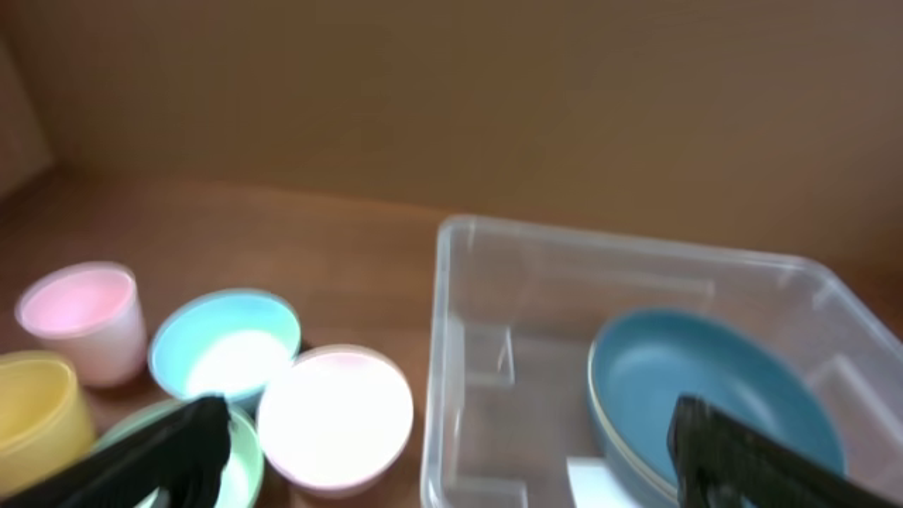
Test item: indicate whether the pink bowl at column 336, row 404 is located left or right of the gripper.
left
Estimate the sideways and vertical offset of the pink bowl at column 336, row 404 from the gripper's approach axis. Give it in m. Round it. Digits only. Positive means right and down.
-0.10, 0.22
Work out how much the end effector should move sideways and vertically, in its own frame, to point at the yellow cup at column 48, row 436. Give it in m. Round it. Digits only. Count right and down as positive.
-0.26, 0.16
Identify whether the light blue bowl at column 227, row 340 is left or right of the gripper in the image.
left
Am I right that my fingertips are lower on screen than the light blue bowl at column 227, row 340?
yes
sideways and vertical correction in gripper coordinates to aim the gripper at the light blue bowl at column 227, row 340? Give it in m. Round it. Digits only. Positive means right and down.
-0.22, 0.20
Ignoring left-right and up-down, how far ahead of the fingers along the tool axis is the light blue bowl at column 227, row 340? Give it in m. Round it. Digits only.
0.29
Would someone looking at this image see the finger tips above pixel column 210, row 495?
yes
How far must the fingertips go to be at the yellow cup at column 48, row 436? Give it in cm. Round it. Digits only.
33
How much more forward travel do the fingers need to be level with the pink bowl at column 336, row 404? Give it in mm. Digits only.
230
